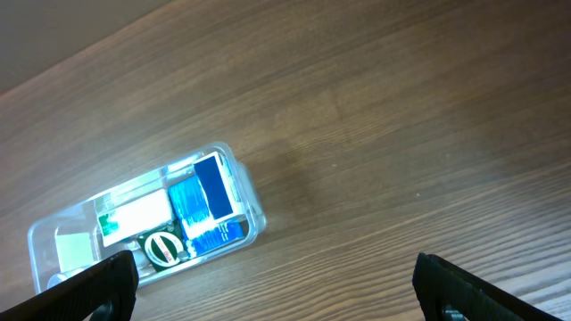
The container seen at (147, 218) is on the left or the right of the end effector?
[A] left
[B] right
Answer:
[A]
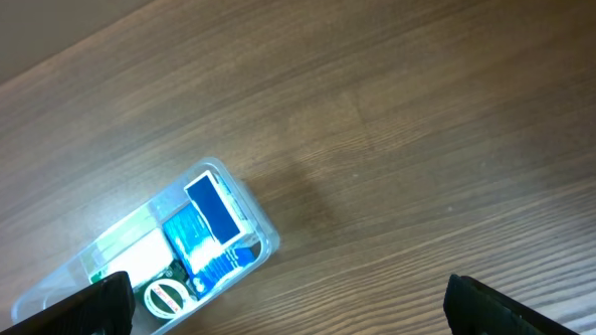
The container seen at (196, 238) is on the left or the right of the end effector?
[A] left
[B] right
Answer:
[A]
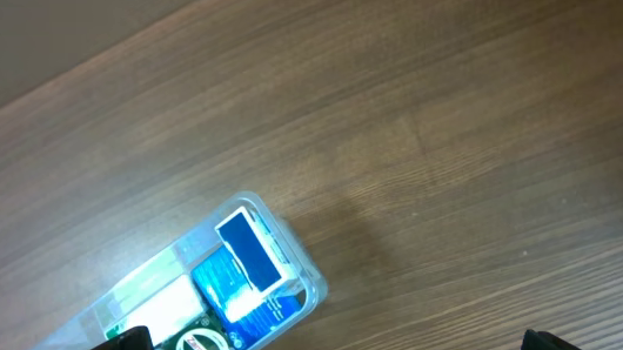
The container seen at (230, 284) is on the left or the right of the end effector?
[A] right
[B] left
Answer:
[B]
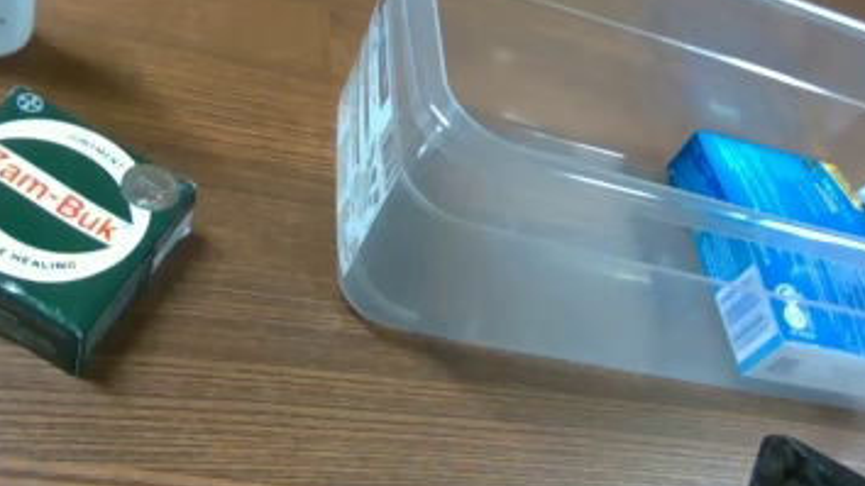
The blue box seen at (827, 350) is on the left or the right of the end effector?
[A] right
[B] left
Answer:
[A]
